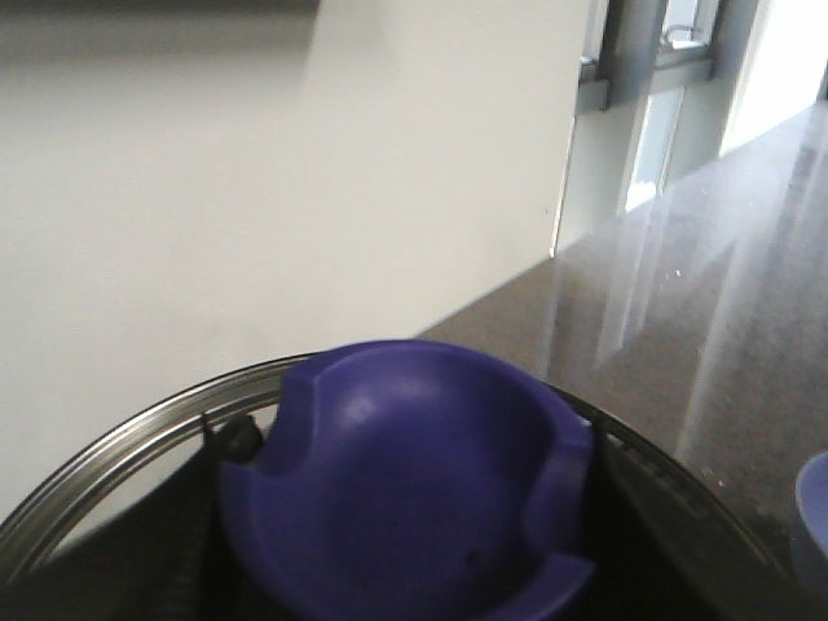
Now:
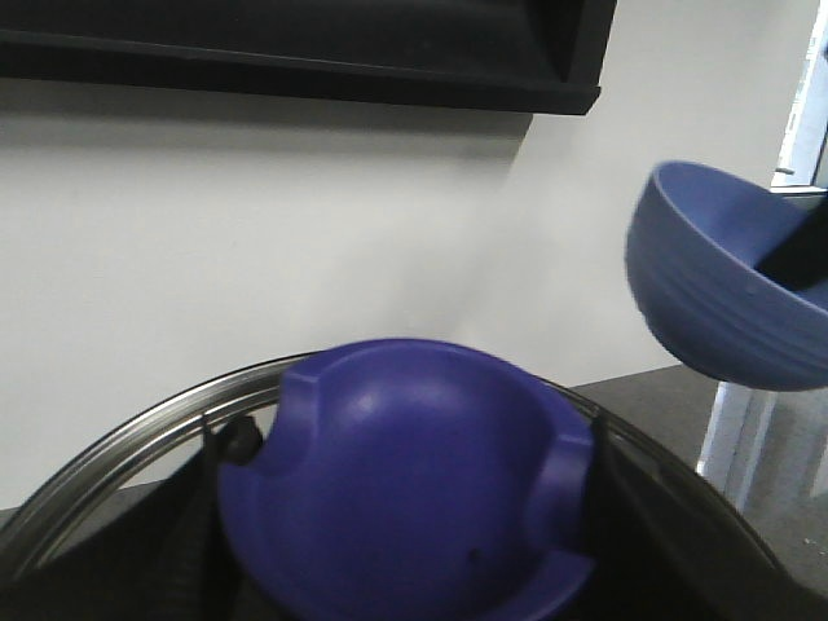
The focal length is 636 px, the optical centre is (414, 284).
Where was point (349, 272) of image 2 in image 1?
[94, 261]
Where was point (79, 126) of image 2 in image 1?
out of view
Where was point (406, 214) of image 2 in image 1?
[171, 156]
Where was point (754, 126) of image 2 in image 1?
out of view
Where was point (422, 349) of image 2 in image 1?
moved
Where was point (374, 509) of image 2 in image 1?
moved
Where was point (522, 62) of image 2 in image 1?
out of view
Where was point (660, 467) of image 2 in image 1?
on the gripper
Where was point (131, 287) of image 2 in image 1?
out of view
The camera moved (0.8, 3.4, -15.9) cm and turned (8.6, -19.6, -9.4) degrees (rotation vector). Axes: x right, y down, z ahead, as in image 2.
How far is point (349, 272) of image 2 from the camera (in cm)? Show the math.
In image 1: (94, 261)
Lens distortion: small
With the camera's turn undone = (94, 261) rotated by (-8.6, 19.6, 9.4) degrees = (334, 325)
Disparity in y = 325 - 272 = 53 px
Pixels from centre = 325 - 284 = 41 px
Depth = (focal length * move down - pixels from centre * move ahead) / disparity = (636 * 3.4 - 41 * (-15.9)) / 53 = (2162.4 - (-651.9)) / 53 = 2814.3 / 53 = 53.1 cm
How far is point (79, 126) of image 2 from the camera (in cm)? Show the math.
In image 1: out of view, so can't triangulate
Depth by eye ~ 40.3 cm
